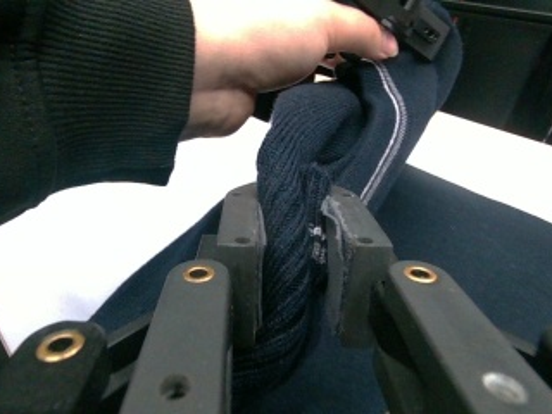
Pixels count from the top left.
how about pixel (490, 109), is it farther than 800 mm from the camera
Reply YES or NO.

YES

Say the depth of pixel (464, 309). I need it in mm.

64 mm

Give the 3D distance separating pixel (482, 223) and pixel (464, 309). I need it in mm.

265 mm

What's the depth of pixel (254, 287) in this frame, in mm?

81 mm

